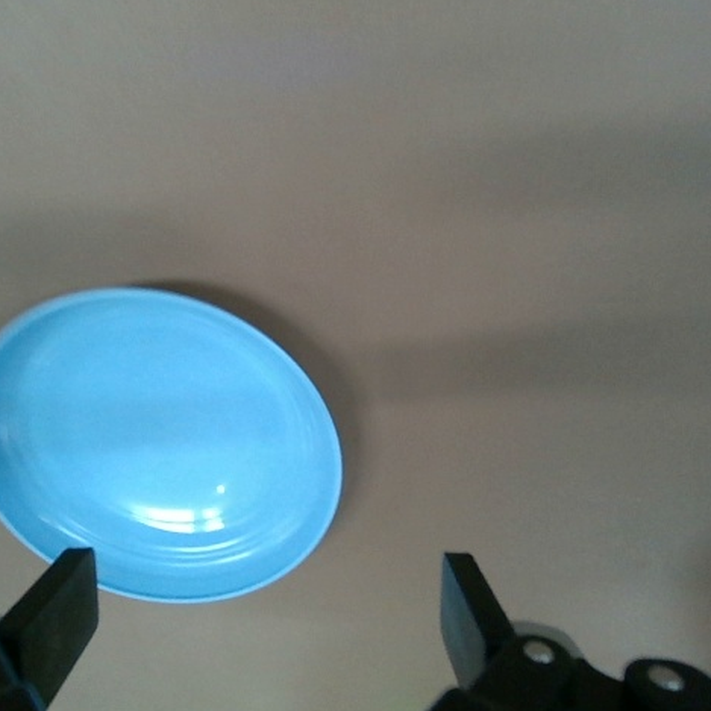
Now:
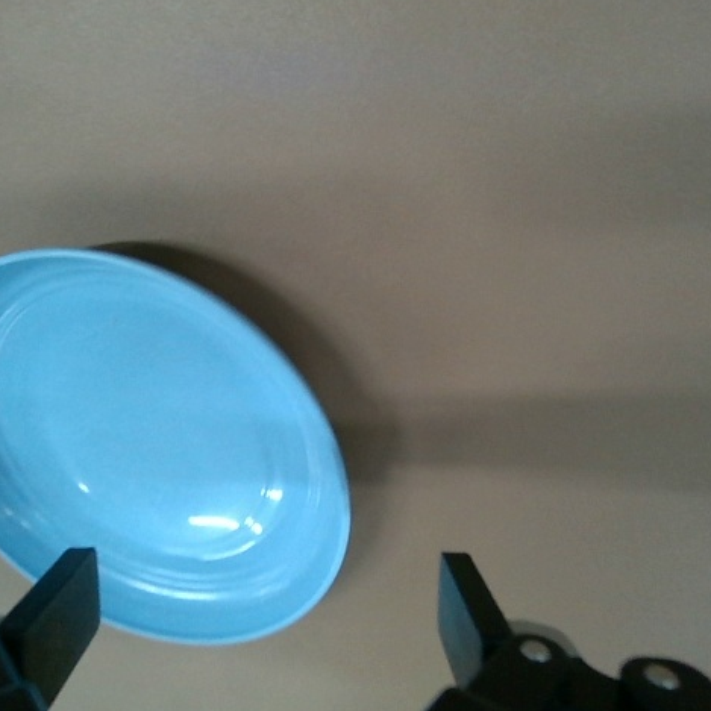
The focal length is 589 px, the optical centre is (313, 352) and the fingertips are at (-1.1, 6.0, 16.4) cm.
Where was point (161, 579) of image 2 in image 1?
[168, 554]
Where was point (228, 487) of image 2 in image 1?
[229, 467]
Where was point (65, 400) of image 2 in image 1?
[84, 408]
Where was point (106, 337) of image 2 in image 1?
[116, 350]
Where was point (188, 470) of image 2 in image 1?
[193, 456]
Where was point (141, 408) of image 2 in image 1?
[155, 409]
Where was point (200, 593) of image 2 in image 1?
[204, 561]
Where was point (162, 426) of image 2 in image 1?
[173, 422]
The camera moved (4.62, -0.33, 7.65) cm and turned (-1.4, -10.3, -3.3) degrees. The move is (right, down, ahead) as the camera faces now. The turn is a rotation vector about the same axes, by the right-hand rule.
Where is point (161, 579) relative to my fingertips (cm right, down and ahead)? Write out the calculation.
Match in image 1: (168, 554)
Lens distortion: small
Corrected for the turn = (168, 554) rotated by (1.4, 10.3, 3.3) degrees = (267, 527)
Parallax in x = 267 - 161 = 106 px
Pixels from centre = 267 - 313 = -46 px
Depth = (focal length * move right - pixels from centre * move ahead) / parallax = (589 * 4.62 - (-46) * 7.65) / 106 = (2721.18 - (-351.9)) / 106 = 3073.08 / 106 = 29.0 cm
Right of the camera = (x - centre x) * depth / focal length = (161 - 313) * 29.0 / 589 = -7.5 cm
Down from the camera = (y - centre y) * depth / focal length = (579 - 352) * 29.0 / 589 = 11.2 cm
From the fingertips = (right, down, depth) - fingertips = (-7.5, 11.2, 29.0) - (-1.1, 6.0, 16.4) = (-6.4, 5.2, 12.6) cm
Between the fingers? no
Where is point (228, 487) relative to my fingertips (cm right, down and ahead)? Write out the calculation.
Match in image 1: (229, 467)
Lens distortion: small
Corrected for the turn = (229, 467) rotated by (1.4, 10.3, 3.3) degrees = (330, 449)
Parallax in x = 330 - 228 = 102 px
Pixels from centre = 330 - 313 = 17 px
Depth = (focal length * move right - pixels from centre * move ahead) / parallax = (589 * 4.62 - 17 * 7.65) / 102 = (2721.18 - 130.05) / 102 = 2591.13 / 102 = 25.4 cm
Right of the camera = (x - centre x) * depth / focal length = (228 - 313) * 25.4 / 589 = -3.7 cm
Down from the camera = (y - centre y) * depth / focal length = (487 - 352) * 25.4 / 589 = 5.8 cm
From the fingertips = (right, down, depth) - fingertips = (-3.7, 5.8, 25.4) - (-1.1, 6.0, 16.4) = (-2.6, -0.2, 9.0) cm
Between the fingers? no
